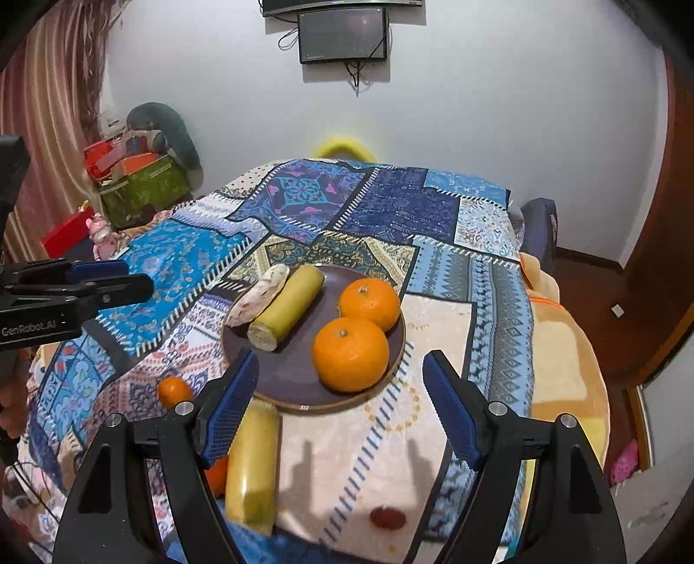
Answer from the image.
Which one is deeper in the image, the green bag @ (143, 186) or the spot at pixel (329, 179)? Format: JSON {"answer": "green bag @ (143, 186)"}
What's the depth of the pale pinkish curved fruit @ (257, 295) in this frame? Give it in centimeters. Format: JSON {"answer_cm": 26.0}
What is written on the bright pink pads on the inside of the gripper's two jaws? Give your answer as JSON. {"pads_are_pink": false, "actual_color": "blue", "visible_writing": null, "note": "The pads are blue and ridged, and no writing can be seen on them."}
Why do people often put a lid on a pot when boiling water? A lid keeps the heat in, so the water boils sooner and uses less energy.
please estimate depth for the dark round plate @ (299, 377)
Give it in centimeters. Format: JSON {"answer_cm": 24.4}
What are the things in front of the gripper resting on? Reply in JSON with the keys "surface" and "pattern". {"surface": "fabric cover", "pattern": "patchwork, mostly blue and cream"}
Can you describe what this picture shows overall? The view looks out over a black gripper in an indoor room with pale walls, a curtain on the left and a dark screen mounted high up. In front of it is a patterned patchwork cover holding a round plate of oranges and long items, with more items lying around the plate. Another black device reaches in from the left, and a pile of belongings sits in the far left corner.
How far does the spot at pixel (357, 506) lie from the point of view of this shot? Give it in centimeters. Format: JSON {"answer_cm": 15.7}
